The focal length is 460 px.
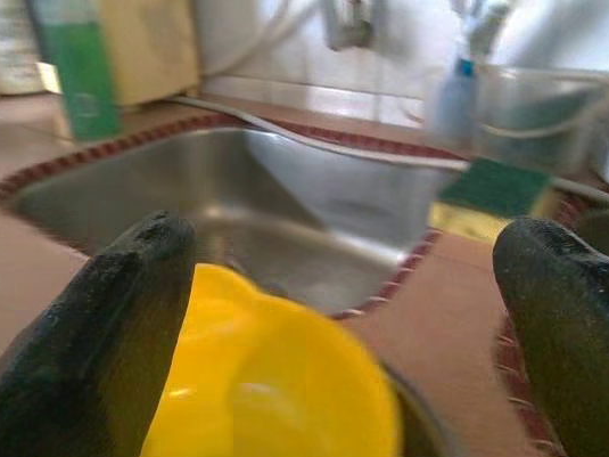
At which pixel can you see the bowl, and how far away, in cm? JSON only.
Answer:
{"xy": [273, 402], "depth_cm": 17.9}

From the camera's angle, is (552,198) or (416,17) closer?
(552,198)

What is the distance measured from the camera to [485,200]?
1.107 ft

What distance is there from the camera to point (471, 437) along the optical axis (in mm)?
190

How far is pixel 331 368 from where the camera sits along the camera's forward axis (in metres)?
0.162

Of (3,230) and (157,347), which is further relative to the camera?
(3,230)

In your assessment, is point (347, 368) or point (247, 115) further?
point (247, 115)

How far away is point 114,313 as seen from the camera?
0.214 feet

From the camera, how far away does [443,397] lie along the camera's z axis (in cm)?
20.9

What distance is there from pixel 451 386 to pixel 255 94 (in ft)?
1.899

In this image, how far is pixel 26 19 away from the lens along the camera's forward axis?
74.0 centimetres

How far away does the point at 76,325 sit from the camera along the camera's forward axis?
0.202 ft

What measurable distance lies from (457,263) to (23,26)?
79.1 centimetres

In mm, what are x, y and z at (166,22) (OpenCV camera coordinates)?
(-194, -290, 638)

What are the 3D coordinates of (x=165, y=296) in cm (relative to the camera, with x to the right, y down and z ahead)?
(-2.5, 1.2, 8.2)

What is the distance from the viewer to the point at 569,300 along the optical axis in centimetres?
7.5

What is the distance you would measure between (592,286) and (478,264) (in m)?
0.243

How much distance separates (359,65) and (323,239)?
0.752ft
